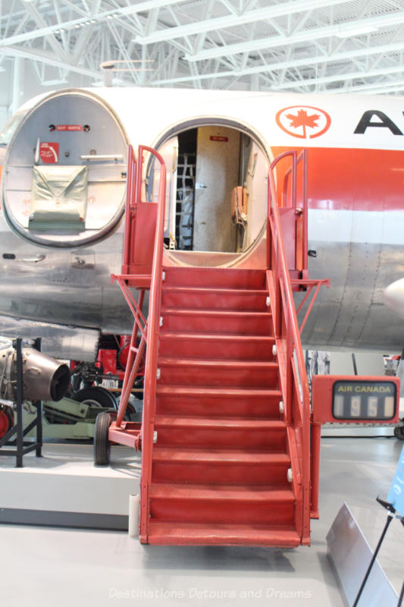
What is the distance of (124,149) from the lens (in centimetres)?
696

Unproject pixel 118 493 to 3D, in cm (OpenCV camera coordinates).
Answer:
(-75, 172, 523)

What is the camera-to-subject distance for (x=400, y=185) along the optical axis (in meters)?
6.85

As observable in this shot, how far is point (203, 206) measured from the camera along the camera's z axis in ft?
29.6

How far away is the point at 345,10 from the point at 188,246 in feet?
39.8

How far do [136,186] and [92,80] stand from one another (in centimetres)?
2191

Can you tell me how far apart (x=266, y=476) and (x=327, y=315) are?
2.99 meters

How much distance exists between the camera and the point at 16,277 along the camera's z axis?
23.1ft

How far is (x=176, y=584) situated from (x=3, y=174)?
5175 mm

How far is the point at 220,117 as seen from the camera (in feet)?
23.3

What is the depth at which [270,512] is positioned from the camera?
4.37 m

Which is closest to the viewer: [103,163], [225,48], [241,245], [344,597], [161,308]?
[344,597]

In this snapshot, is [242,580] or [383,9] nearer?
[242,580]

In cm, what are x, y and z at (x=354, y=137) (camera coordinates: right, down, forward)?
(184, -200, 698)

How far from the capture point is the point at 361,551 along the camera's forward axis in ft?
12.6

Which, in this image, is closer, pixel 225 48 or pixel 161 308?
pixel 161 308

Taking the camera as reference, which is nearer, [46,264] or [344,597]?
[344,597]

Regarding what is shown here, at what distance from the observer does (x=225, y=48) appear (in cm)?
1709

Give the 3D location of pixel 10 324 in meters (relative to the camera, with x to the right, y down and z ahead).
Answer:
(-2.47, 0.27, 7.47)

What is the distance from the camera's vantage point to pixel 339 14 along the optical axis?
709 inches

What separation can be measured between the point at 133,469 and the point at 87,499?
86cm

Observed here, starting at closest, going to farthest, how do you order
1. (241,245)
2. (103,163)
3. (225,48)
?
1. (103,163)
2. (241,245)
3. (225,48)

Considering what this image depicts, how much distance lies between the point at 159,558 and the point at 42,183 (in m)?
4.51
